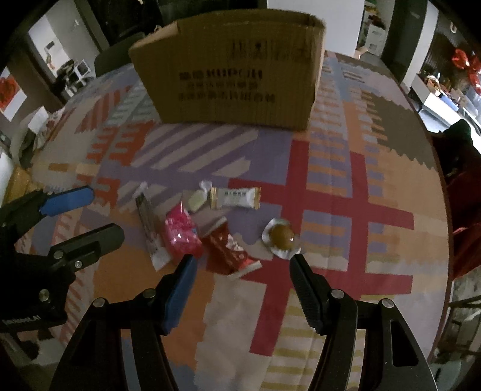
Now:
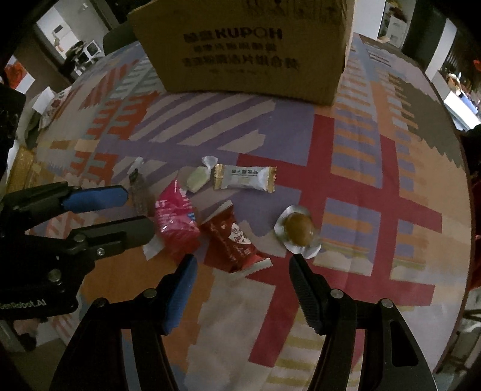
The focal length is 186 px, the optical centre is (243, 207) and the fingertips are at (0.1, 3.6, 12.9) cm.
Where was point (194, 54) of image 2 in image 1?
[188, 91]
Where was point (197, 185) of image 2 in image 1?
[196, 205]
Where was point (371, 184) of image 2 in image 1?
[342, 195]
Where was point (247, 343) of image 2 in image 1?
[247, 336]
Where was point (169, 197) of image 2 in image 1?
[176, 216]
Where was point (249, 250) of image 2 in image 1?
[242, 255]
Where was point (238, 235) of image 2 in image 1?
[233, 244]
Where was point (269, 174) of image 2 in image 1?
[255, 194]
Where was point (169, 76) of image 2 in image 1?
[165, 109]
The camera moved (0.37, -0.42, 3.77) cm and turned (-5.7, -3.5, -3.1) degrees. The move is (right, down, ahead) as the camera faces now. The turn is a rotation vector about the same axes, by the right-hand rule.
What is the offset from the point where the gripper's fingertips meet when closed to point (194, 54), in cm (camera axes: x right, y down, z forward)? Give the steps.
In image 1: (188, 91)
Lens distortion: too large to triangulate
Depth by eye ≈ 15.0 cm
Right of the camera ≈ -5.4 cm
Down from the camera ≈ -17.0 cm
From the fingertips = (right, down, depth) − fingertips = (-5.4, -17.0, 15.0) − (0.1, 3.6, 12.9) = (-5.5, -20.6, 2.1) cm
Between the fingers? no
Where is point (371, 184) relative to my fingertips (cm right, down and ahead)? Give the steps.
In image 1: (342, 195)
Lens distortion: too large to triangulate
Depth by eye ≈ 15.4 cm
Right of the camera ≈ 12.9 cm
Down from the camera ≈ -2.3 cm
From the fingertips = (right, down, depth) − fingertips = (12.9, -2.3, 15.4) − (0.1, 3.6, 12.9) = (12.8, -5.9, 2.5) cm
Between the fingers? no
